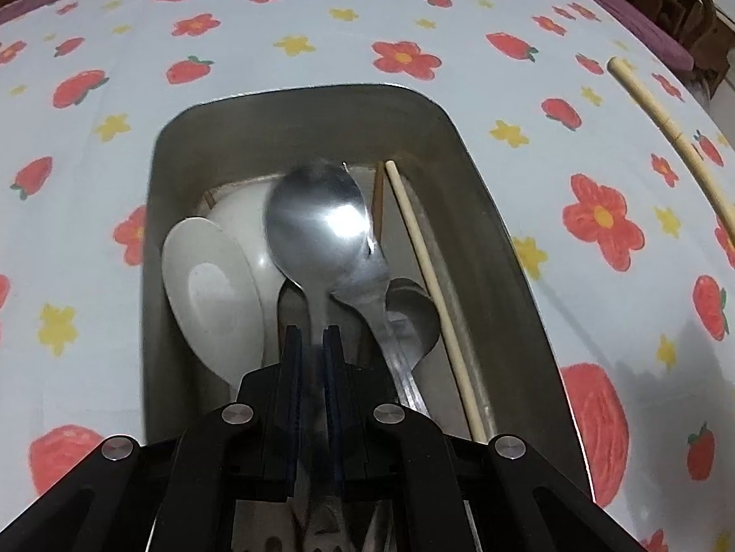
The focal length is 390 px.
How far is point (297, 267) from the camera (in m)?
0.139
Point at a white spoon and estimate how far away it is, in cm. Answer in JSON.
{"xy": [206, 271], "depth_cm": 14.0}
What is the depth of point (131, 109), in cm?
23.8
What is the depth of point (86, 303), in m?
0.164
